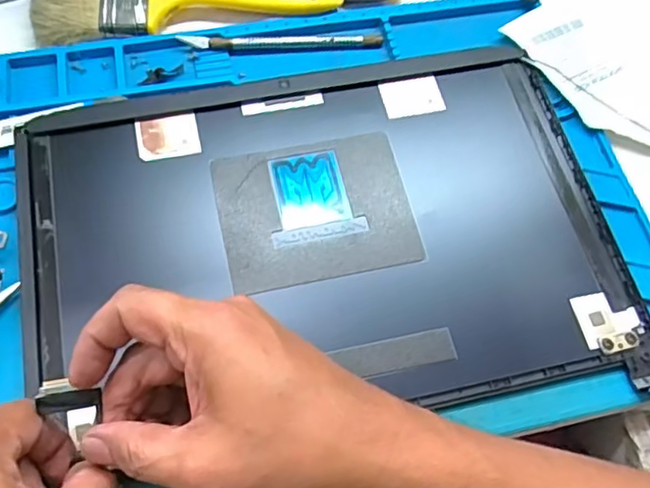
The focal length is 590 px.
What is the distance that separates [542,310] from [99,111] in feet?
1.042

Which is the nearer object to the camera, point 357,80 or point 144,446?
point 144,446

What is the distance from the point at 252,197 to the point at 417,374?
0.151m

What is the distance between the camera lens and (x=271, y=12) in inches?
17.90

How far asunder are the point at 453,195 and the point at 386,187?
0.046 meters

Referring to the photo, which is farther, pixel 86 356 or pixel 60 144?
pixel 60 144

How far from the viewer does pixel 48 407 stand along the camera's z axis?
277 millimetres

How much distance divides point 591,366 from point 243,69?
0.309 metres

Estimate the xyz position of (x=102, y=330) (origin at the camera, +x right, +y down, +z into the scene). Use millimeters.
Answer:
(-101, 39, 263)

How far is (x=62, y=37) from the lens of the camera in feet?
1.382

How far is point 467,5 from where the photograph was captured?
1.548 ft

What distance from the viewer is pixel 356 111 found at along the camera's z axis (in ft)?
1.354

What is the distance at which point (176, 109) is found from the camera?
0.402 meters

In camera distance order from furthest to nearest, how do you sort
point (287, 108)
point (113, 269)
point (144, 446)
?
point (287, 108) > point (113, 269) > point (144, 446)

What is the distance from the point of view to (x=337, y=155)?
39.5 cm

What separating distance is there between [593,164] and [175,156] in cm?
29.5

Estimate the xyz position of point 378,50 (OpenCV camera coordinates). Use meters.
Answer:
(0.041, -0.148, 0.451)

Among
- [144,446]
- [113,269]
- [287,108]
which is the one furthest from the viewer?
[287,108]

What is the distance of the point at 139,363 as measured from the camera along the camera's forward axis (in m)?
0.273

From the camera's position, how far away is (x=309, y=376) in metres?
0.248

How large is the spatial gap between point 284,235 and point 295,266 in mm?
23

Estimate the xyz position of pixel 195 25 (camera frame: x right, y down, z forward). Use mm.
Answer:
(-100, -169, 451)

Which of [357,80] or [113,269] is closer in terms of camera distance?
[113,269]
